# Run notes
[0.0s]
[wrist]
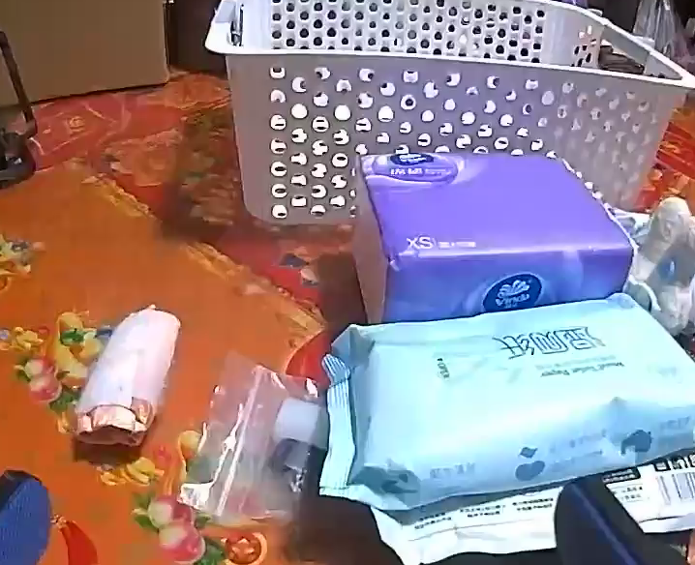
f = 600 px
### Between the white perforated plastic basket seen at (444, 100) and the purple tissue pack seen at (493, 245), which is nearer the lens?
purple tissue pack

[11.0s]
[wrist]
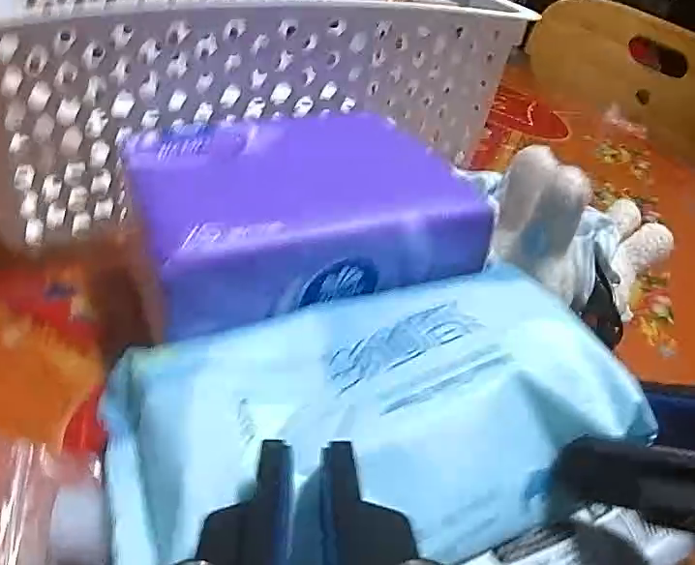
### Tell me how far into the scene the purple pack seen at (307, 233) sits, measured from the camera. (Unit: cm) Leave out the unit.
18.2

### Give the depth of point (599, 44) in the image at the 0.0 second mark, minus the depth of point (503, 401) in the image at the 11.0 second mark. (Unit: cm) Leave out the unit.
29.5

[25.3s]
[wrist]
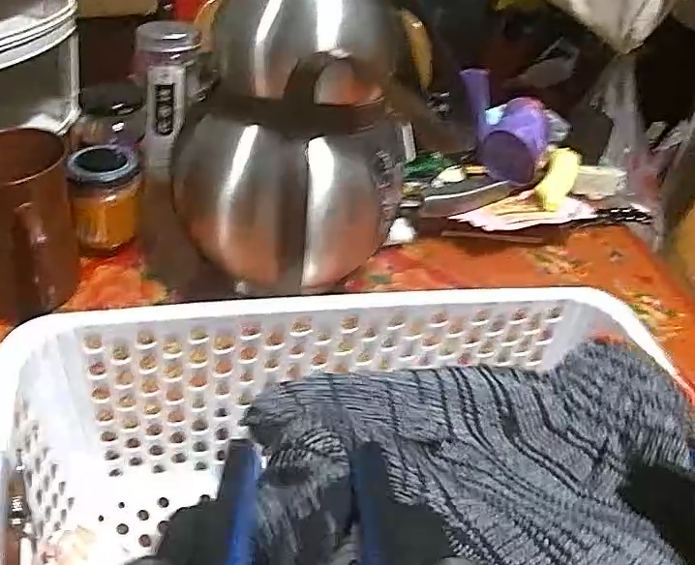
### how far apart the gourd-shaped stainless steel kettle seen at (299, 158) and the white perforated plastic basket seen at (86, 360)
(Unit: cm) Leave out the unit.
18.5

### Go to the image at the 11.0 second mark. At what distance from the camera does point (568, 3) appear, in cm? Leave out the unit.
84.6

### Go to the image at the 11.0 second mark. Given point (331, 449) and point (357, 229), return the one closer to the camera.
point (331, 449)

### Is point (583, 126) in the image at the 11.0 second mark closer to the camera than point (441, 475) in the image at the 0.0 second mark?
no

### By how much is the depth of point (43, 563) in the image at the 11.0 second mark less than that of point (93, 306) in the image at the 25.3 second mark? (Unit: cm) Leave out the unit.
26.8

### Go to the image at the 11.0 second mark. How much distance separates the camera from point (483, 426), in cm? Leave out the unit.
13.5

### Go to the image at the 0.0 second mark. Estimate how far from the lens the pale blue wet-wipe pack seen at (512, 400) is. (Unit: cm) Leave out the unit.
19.3

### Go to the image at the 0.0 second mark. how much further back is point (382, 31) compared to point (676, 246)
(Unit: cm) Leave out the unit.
23.3

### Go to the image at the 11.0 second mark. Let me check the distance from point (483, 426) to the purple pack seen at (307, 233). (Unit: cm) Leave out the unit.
8.1

